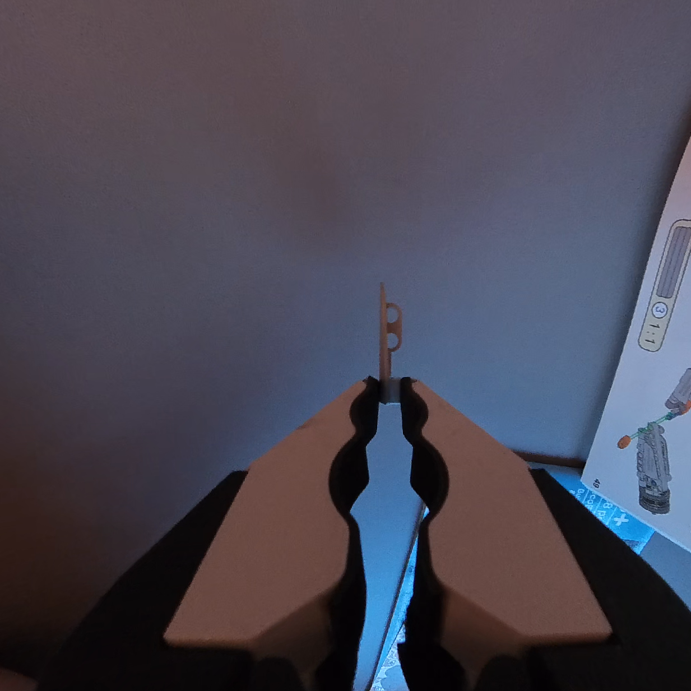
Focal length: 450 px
### The spot at (641, 410) is how far from the camera (cm)? Number only.
17.1

### distance camera the spot at (527, 653)
[cm] Number only.
5.4

### How far does the camera sit from the spot at (643, 65) (cm)? Number only.
15.5

